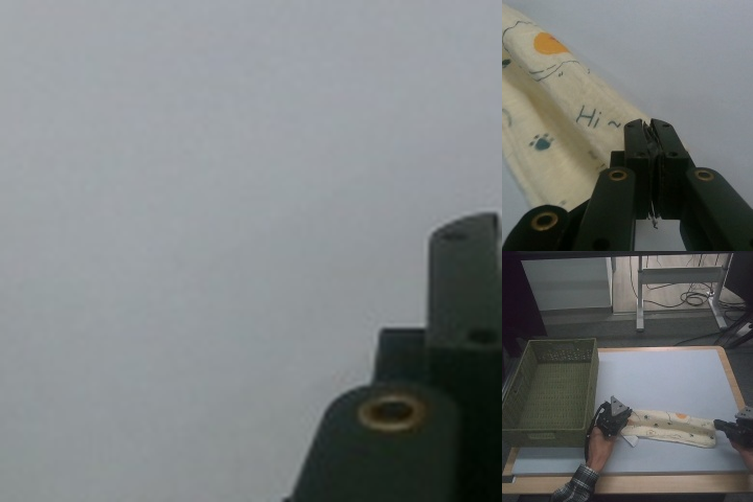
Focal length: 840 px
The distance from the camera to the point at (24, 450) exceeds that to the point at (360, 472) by 4 inches.
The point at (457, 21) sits 9 inches from the camera.
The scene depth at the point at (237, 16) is 9 inches.
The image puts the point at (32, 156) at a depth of 9 inches.
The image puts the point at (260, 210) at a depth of 8 inches.
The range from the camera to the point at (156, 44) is 10 inches.
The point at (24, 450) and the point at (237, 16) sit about 5 inches from each other.
